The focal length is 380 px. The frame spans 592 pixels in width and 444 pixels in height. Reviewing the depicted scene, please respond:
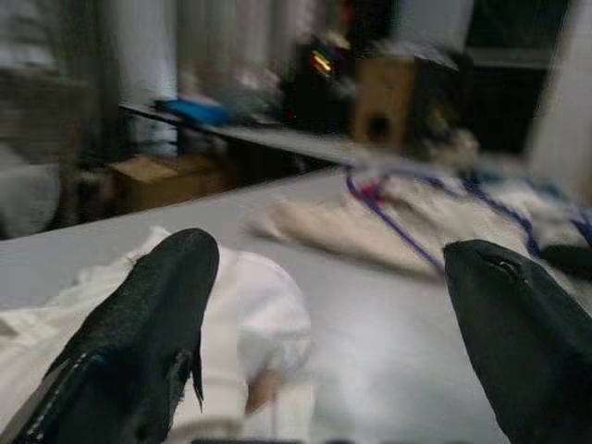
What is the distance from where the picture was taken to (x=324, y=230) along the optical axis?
566mm

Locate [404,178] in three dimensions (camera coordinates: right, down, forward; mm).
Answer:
(198, -85, 692)

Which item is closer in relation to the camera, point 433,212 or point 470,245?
point 470,245

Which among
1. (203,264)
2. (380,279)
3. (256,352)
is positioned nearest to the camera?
(203,264)

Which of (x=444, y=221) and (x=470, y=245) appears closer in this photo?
(x=470, y=245)

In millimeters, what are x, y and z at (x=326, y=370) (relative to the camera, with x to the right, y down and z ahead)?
(26, 132, 340)

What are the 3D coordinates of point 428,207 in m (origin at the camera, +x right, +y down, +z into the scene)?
(0.210, -0.026, 0.600)

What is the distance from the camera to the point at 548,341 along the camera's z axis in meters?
0.06

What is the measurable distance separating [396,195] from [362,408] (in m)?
0.42

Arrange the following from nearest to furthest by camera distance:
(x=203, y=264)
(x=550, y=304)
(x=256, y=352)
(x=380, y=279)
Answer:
(x=550, y=304)
(x=203, y=264)
(x=256, y=352)
(x=380, y=279)

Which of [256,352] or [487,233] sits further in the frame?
[487,233]

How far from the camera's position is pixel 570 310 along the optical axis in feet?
0.22

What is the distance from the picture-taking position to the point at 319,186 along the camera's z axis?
0.81m

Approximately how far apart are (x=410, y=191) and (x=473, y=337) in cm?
58.2

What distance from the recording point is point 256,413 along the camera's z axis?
18.9 centimetres

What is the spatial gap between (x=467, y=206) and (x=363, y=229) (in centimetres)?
17.5

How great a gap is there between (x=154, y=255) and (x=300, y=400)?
0.15 meters

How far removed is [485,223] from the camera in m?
0.56

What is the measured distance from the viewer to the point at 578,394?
6.1 cm

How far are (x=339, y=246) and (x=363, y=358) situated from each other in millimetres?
223

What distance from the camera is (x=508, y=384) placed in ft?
0.25

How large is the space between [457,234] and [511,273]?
20.10 inches

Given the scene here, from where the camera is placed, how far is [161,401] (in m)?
0.07
